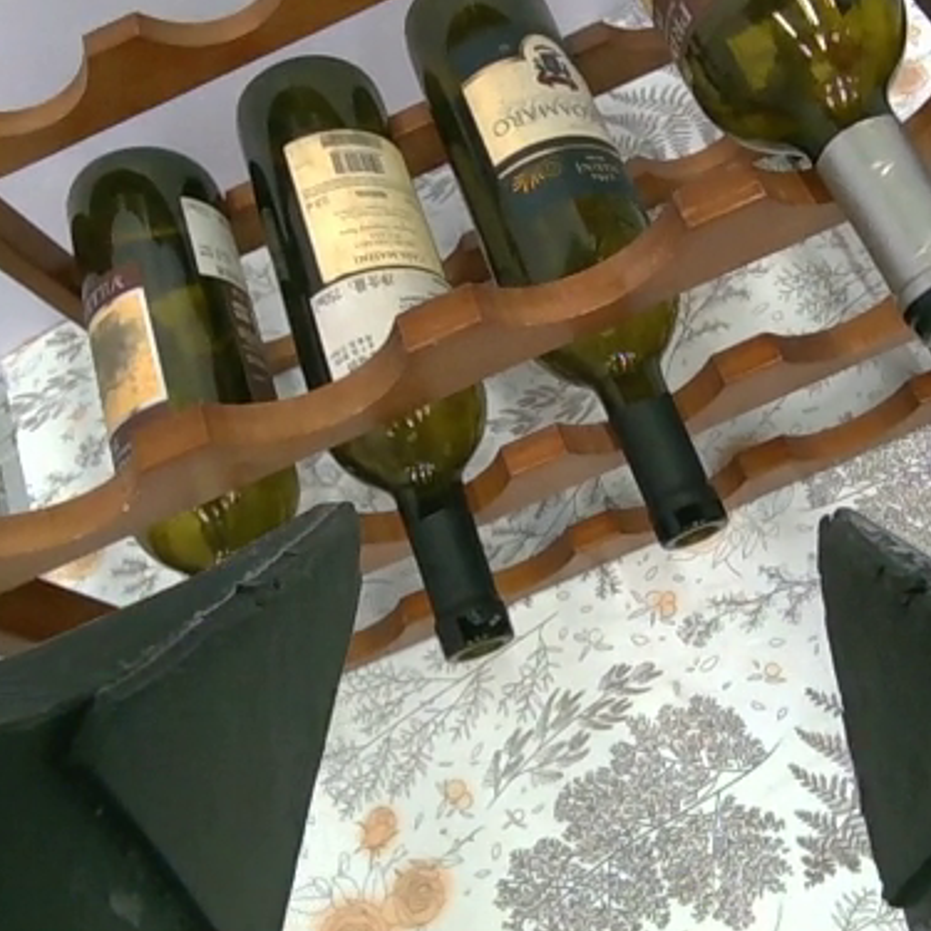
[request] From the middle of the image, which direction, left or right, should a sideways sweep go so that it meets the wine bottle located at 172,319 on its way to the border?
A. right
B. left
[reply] B. left
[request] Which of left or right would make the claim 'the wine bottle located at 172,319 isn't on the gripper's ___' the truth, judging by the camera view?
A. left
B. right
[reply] B. right
